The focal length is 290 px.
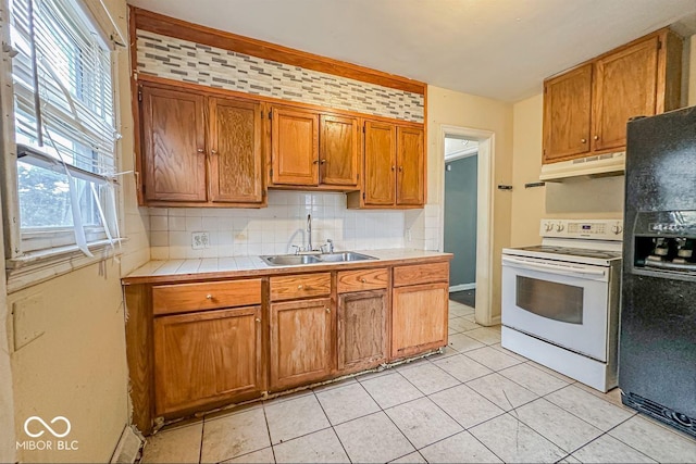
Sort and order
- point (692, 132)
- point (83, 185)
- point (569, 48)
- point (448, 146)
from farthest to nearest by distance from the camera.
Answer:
1. point (448, 146)
2. point (569, 48)
3. point (692, 132)
4. point (83, 185)

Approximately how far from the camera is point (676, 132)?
162cm

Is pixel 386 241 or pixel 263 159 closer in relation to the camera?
pixel 263 159

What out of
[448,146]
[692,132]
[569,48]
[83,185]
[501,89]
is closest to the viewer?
[83,185]

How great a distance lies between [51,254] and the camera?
922mm

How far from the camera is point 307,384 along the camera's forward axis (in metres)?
2.05

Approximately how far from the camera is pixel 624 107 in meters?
2.13

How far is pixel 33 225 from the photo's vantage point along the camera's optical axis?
909mm

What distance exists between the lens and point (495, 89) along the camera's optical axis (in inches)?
114

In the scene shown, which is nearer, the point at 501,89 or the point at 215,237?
the point at 215,237

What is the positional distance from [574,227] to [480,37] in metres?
1.78

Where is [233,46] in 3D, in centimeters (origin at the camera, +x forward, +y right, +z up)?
(206, -80, 130)

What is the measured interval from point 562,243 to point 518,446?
6.12 feet

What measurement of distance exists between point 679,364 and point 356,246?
2.20 meters

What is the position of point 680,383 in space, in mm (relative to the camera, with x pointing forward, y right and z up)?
(1611, 1815, -826)

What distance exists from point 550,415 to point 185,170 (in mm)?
2750

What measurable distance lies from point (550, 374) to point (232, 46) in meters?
3.35

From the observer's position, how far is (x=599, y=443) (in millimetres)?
1540

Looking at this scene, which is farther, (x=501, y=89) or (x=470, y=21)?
(x=501, y=89)

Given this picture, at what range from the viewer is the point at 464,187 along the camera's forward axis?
4625mm

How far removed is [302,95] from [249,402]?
2.21m

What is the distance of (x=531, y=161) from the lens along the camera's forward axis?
10.1 ft

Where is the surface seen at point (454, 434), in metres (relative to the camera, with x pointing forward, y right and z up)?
(1.62, 0.58, -1.11)
